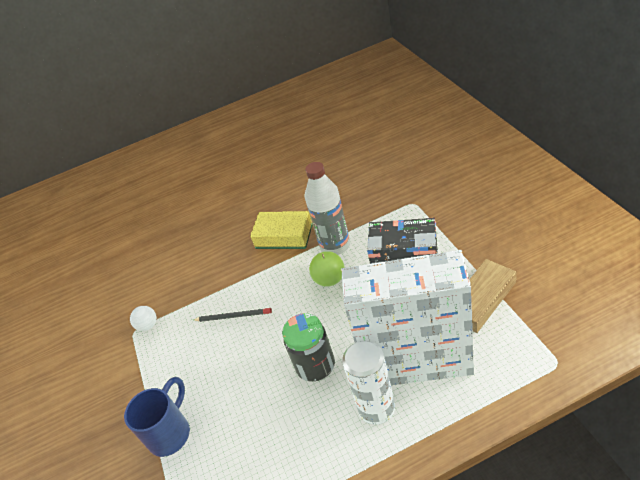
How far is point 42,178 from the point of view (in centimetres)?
143.7

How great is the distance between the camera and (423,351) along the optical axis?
801 millimetres

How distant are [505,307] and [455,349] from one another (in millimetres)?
161

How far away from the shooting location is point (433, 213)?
1091mm

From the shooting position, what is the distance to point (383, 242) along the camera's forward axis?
0.844 metres

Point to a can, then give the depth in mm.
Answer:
(369, 381), 740 mm

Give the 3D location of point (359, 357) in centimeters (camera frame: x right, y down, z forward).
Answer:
(5.0, 14.8, 74.7)

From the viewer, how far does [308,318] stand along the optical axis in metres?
0.855

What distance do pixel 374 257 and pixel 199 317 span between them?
348 mm

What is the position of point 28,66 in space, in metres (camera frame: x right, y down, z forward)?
(-0.628, -0.374, 1.274)

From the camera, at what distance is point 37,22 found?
1.230m

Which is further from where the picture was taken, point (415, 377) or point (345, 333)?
point (345, 333)

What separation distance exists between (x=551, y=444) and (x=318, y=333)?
3.161ft

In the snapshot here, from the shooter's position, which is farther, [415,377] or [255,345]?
[255,345]

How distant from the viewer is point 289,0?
1414 millimetres

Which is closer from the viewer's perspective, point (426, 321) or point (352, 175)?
point (426, 321)

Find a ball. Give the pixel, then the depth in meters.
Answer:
(143,318), 1.003 meters

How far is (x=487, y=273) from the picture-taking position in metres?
0.933

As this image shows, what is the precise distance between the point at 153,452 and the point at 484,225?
0.654 meters
